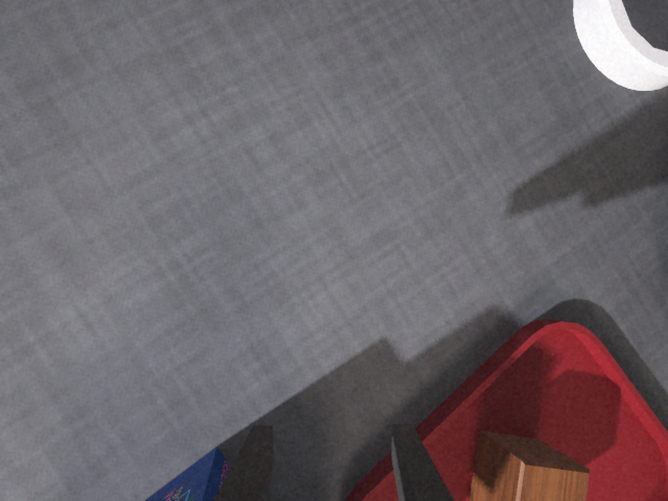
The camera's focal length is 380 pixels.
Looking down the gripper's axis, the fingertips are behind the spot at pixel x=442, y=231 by 11.6 cm.
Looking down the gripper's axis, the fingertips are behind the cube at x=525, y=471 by 5.2 cm.
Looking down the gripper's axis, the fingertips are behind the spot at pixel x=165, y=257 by 8.8 cm.
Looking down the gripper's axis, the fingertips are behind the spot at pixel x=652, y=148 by 15.5 cm.
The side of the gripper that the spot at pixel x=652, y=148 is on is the right.
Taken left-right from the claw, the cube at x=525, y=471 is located 8.3 cm right.
